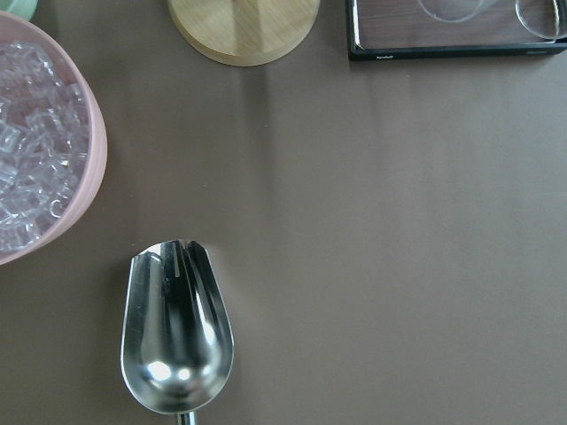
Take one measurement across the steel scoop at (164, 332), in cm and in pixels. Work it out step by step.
Real size ~ 9.5 cm
Endpoints: (122, 332), (231, 332)
Size in the image = 231 - 122 = 109 px
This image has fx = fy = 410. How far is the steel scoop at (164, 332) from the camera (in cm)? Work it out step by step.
Depth = focal length * real size / size in the image = 410 * 9.5 / 109 = 35.7 cm
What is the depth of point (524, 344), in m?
0.386
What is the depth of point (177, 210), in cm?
39.4
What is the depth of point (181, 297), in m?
0.369
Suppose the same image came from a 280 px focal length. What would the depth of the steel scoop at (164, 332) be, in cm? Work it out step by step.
Depth = focal length * real size / size in the image = 280 * 9.5 / 109 = 24.4 cm
